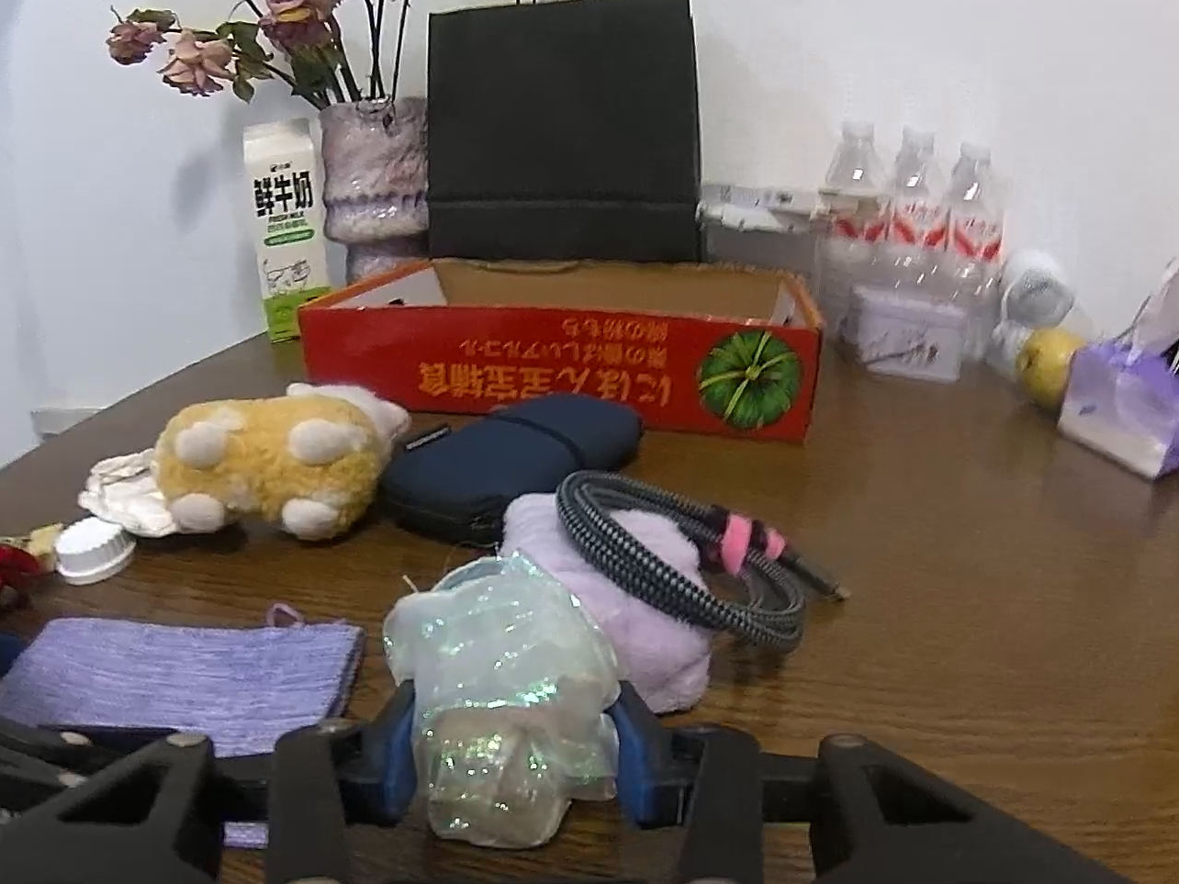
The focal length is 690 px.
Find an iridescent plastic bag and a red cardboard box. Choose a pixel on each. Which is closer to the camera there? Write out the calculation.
Iridescent plastic bag: pixel (512, 670), depth ~ 12.1 cm
Red cardboard box: pixel (706, 347), depth ~ 35.7 cm
Comparison: 12.1 < 35.7
Closer: iridescent plastic bag
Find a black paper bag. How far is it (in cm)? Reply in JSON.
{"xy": [563, 111], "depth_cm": 51.7}
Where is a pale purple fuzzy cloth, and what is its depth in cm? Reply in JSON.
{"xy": [241, 687], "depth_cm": 20.1}
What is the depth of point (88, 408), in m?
1.04
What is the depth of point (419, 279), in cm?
57.5
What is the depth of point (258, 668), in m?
0.21
